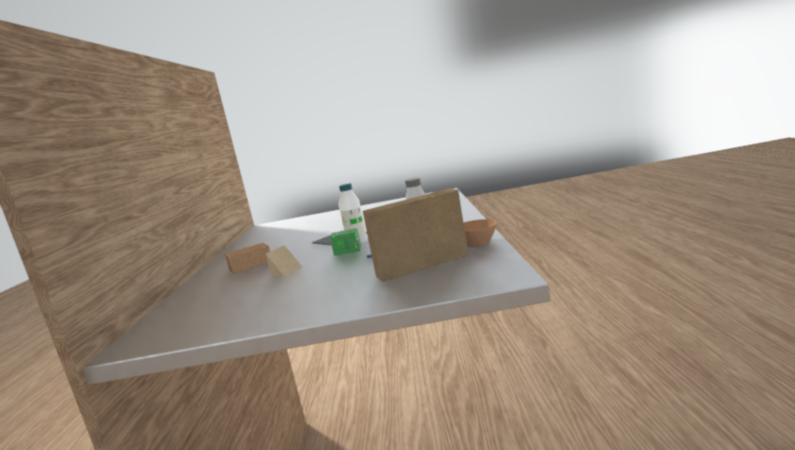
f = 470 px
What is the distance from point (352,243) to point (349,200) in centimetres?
11.2 cm
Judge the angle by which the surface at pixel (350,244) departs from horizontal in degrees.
90 degrees
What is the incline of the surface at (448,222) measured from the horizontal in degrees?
90 degrees
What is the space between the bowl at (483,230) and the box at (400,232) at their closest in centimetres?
1.2 cm
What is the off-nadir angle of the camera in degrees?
77 degrees
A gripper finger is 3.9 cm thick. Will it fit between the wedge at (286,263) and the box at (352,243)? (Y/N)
Y
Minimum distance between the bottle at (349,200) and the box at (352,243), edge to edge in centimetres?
2.7 cm
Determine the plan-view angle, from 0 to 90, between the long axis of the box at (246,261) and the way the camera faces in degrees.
63 degrees
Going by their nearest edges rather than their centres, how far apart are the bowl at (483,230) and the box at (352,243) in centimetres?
22.8 cm
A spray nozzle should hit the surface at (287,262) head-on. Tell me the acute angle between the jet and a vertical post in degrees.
51 degrees
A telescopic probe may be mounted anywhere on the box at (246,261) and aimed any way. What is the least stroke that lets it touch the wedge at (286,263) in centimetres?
8.7 cm
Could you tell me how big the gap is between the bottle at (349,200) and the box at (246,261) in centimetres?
18.1 cm
